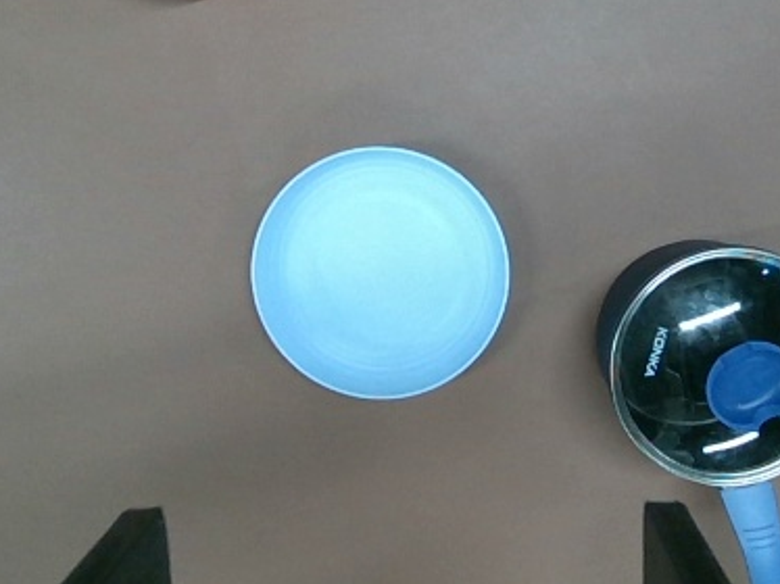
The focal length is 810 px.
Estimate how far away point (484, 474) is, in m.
0.66
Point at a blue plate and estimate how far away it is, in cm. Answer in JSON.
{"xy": [378, 259], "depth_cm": 63.5}
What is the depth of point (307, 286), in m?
0.63
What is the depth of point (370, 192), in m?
0.63
